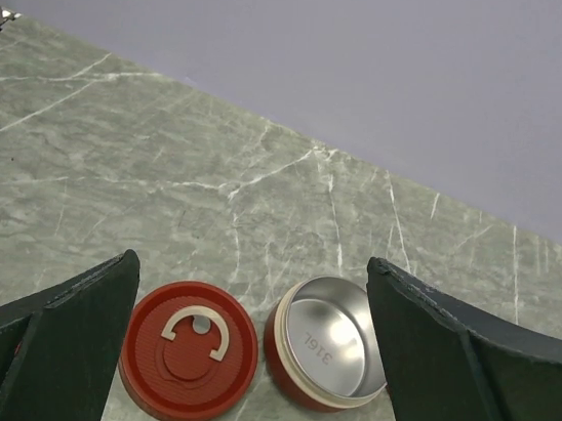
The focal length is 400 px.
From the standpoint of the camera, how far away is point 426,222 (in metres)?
0.571

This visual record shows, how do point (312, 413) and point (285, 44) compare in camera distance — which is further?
point (285, 44)

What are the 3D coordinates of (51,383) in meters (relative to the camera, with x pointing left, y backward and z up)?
(0.053, -0.090, -0.040)

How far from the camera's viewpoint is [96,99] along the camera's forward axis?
46.2cm

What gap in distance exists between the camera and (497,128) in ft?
1.788

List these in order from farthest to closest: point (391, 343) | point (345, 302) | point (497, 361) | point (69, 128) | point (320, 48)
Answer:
point (320, 48)
point (69, 128)
point (345, 302)
point (391, 343)
point (497, 361)

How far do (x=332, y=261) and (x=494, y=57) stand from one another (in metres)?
0.306

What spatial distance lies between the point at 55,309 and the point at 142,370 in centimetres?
24.7

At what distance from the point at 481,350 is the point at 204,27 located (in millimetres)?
505

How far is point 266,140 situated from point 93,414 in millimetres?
454

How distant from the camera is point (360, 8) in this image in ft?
1.498

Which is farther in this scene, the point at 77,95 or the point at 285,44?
the point at 285,44

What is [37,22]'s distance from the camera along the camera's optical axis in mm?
498

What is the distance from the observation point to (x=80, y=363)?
103 millimetres

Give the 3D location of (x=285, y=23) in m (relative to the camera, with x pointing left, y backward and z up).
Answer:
(-0.005, -0.478, 0.222)

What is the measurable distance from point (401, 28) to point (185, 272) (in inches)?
14.40

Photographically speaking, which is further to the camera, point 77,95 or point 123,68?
point 123,68

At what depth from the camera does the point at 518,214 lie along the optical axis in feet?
2.127

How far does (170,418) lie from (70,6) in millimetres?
489

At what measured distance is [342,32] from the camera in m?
0.478

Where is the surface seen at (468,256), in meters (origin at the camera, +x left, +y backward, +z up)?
(-0.261, -0.566, -0.065)

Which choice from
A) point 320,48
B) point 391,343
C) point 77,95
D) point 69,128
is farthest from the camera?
point 320,48

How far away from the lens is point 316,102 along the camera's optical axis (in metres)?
0.548
